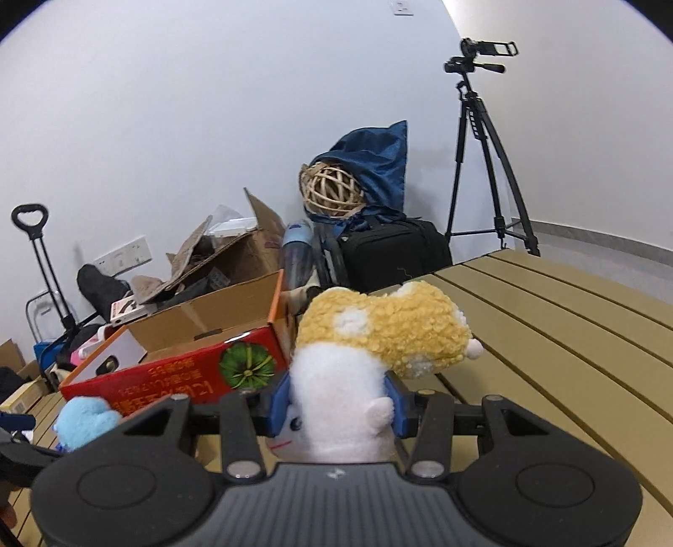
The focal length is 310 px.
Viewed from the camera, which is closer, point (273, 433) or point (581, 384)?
point (273, 433)

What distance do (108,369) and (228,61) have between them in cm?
105.0

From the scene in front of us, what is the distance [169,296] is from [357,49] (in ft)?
3.47

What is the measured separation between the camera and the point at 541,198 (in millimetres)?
2027

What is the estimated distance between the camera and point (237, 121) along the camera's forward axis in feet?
2.94

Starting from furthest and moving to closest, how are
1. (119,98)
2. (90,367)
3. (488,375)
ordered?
(119,98) → (90,367) → (488,375)

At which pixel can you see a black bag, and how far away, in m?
[391,253], 0.689 m

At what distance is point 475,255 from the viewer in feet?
3.79

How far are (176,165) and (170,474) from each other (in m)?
1.12

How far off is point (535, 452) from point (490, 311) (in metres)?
0.32

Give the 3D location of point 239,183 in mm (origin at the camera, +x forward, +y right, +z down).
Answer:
(964, -334, -406)

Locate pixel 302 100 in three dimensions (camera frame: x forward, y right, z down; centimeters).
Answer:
(91.0, -12.5, -69.9)

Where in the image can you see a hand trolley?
[41,259]

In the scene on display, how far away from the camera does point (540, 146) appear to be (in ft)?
5.77

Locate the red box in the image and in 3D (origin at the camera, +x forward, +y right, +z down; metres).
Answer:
(189,370), at (0.292, -0.153, 0.069)

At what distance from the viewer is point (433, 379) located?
263 millimetres

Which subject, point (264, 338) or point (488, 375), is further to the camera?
point (264, 338)

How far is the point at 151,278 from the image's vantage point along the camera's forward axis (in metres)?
0.74

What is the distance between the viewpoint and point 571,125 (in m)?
1.40

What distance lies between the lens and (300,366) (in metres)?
0.14

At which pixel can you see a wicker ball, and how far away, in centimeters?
[332,189], 86.5 centimeters
